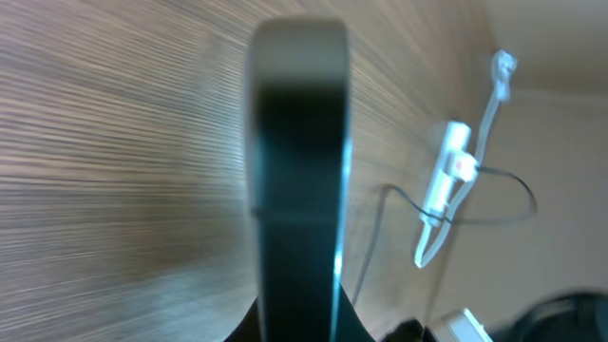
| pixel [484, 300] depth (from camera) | 87 cm |
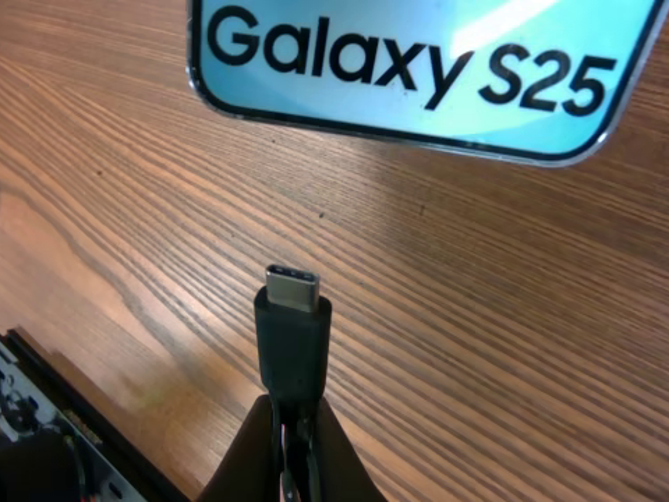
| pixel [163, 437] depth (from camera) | 32 cm |
